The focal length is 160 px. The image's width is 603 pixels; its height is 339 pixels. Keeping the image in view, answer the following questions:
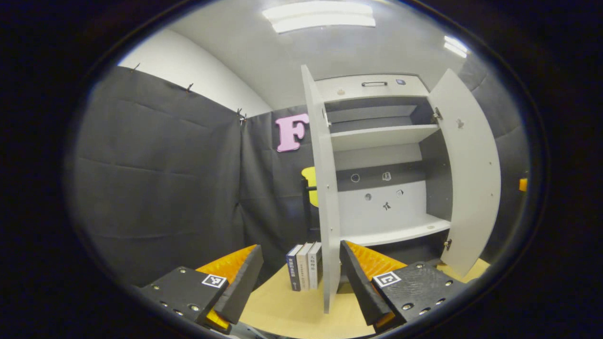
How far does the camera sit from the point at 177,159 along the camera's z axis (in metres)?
0.30

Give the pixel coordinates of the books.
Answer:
[304,266]

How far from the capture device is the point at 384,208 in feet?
0.88

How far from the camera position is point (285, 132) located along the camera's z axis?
18.08 inches

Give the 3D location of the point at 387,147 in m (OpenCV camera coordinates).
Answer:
(0.179, -0.052, 0.279)

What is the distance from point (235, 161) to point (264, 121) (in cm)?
17.8

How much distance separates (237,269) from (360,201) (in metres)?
0.26

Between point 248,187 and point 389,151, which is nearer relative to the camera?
point 389,151

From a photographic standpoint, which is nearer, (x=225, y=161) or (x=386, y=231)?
(x=386, y=231)

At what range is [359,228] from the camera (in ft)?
0.91

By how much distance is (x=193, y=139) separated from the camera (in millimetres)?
353

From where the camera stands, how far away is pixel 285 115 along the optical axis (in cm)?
46.5

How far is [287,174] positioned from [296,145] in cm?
9.9

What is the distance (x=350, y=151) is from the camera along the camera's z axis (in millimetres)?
298

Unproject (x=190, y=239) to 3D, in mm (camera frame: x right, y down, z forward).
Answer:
(-298, 214, 288)

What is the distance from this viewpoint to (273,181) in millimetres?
450

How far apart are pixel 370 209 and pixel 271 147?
1.125ft
